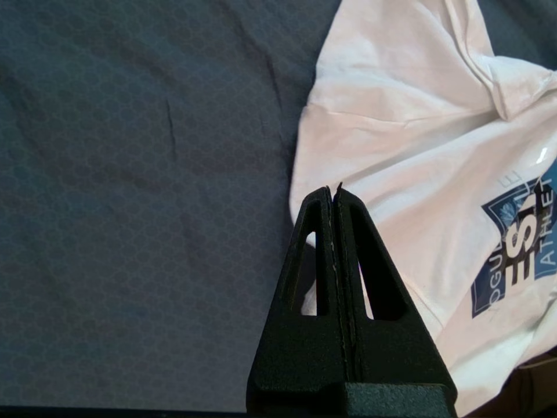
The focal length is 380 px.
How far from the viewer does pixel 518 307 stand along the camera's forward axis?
1.136 ft

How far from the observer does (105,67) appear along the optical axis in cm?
20.1

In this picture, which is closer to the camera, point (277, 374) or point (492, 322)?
point (277, 374)

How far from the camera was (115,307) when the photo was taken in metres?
0.21

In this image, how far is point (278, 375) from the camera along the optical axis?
2.75 inches

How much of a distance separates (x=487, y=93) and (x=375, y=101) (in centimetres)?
10.3

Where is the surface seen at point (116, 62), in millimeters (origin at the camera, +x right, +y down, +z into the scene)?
(-85, -77, 203)

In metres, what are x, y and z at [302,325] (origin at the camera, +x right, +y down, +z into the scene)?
(0.005, 0.025, 0.080)

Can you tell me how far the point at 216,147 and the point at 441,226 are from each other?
0.18 meters

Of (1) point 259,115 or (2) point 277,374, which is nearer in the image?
(2) point 277,374

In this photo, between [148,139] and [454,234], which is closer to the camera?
[148,139]

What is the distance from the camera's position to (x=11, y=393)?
191 mm

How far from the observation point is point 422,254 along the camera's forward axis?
0.29 metres

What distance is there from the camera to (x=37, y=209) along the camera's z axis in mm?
191

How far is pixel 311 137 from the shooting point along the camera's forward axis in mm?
238

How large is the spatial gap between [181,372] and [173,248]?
75 millimetres

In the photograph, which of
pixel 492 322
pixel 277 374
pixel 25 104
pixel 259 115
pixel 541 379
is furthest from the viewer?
pixel 541 379

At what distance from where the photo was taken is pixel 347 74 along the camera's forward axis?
0.24 meters

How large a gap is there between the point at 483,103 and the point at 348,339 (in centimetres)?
27.3

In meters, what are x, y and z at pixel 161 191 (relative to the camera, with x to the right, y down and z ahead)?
(-0.066, -0.010, 0.217)

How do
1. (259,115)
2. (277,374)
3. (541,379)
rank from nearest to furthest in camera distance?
(277,374) < (259,115) < (541,379)

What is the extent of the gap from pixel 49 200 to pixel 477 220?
0.955 feet

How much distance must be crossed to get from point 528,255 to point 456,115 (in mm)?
155
